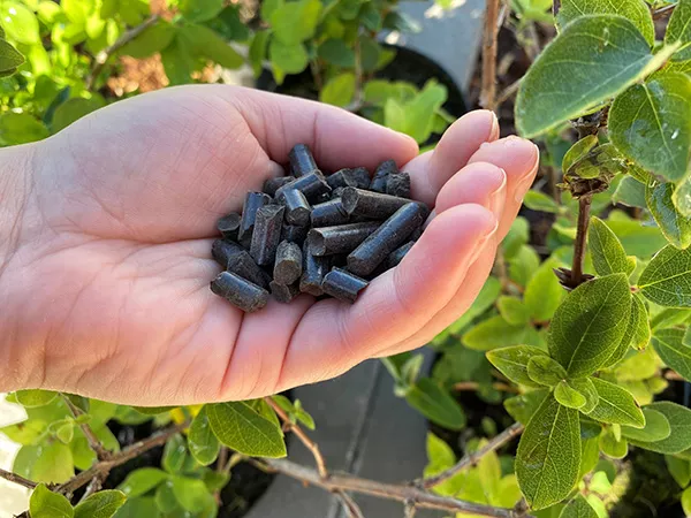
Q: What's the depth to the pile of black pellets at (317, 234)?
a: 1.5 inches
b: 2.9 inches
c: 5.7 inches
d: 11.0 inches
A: d: 11.0 inches
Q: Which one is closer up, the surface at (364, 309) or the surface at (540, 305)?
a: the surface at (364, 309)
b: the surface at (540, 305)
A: a: the surface at (364, 309)
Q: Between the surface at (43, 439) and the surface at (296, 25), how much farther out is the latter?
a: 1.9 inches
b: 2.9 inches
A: b: 2.9 inches
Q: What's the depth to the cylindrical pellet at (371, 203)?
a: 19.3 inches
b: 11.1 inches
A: b: 11.1 inches
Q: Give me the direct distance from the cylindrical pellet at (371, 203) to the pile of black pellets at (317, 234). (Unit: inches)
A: 0.7 inches.
